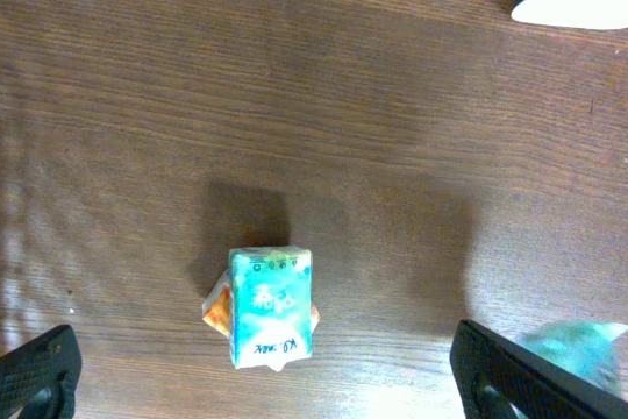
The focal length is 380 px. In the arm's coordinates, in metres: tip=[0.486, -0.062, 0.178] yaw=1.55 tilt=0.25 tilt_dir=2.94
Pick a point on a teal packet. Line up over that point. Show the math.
Teal packet: at (271, 269)
Where the gripper would land: (255, 204)
Error right in the picture ≈ 0.010 m
Error up in the picture ≈ -0.033 m
Picture right, in the arm's axes = (cos(yaw), sin(yaw)) = (cos(1.55), sin(1.55)) = (0.021, 1.000)
Picture up, in the arm's axes = (-sin(yaw), cos(yaw)) = (-1.000, 0.021)
Move = error right · picture right + error up · picture up = 0.010 · (0.021, 1.000) + (-0.033) · (-1.000, 0.021) = (0.033, 0.009) m
Goal = tip + move = (0.486, -0.062) + (0.033, 0.009) = (0.519, -0.053) m
Length of the move = √(0.033² + 0.009²) = 0.034 m
Lined up to begin with (within 0.02 m)? 0.034 ≥ 0.02, so no
